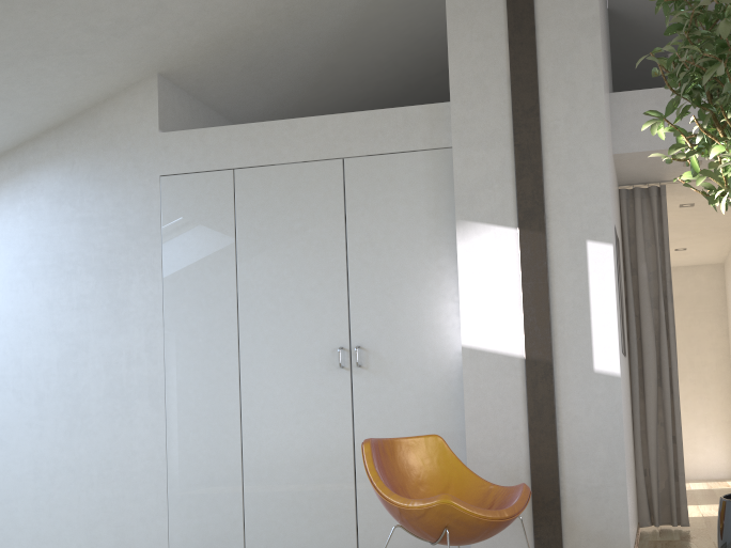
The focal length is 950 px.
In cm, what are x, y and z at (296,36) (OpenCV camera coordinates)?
(-40, -142, 594)

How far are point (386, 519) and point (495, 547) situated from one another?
2.10ft

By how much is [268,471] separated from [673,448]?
8.75 ft

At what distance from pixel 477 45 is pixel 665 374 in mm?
2501

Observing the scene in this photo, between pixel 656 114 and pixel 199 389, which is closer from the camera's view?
pixel 656 114

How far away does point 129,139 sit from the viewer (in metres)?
5.74

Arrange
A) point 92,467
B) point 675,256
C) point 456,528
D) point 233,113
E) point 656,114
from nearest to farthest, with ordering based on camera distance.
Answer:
1. point 656,114
2. point 456,528
3. point 92,467
4. point 233,113
5. point 675,256

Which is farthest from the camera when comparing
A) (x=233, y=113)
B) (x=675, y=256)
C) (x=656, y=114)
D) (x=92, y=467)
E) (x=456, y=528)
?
(x=675, y=256)

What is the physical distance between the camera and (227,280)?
5.44 meters

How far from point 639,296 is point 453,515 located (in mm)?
2834

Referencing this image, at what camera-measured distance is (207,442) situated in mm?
5350

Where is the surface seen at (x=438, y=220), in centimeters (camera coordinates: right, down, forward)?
(39, -29, 512)

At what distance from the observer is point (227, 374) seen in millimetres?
5367

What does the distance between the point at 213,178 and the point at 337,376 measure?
134 cm

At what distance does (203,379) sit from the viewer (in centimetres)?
541

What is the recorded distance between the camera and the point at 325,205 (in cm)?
533

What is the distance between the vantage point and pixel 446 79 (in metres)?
7.31

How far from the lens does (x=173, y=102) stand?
5.90 m

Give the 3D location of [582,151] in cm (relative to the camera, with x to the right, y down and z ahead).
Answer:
(110, -63, 479)

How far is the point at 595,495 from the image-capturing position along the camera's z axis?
453 centimetres

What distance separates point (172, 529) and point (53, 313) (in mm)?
1432
